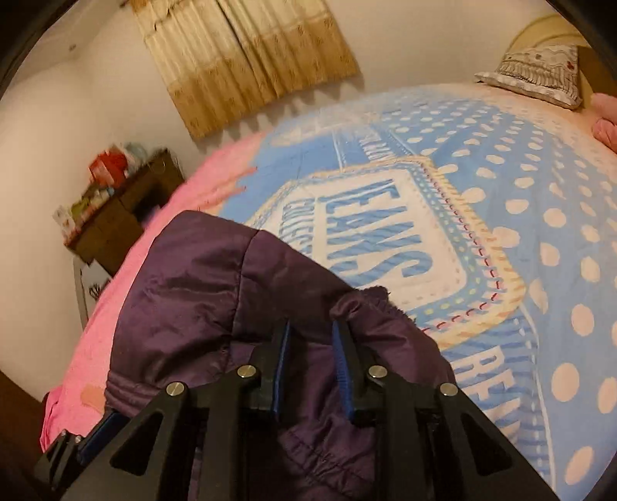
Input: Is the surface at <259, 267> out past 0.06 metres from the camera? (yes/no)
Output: yes
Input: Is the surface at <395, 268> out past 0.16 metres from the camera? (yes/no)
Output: yes
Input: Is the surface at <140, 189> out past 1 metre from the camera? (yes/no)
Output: yes
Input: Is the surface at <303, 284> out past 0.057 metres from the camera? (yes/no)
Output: yes
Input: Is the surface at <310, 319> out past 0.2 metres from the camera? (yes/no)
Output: no
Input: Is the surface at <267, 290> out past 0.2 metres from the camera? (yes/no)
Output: no
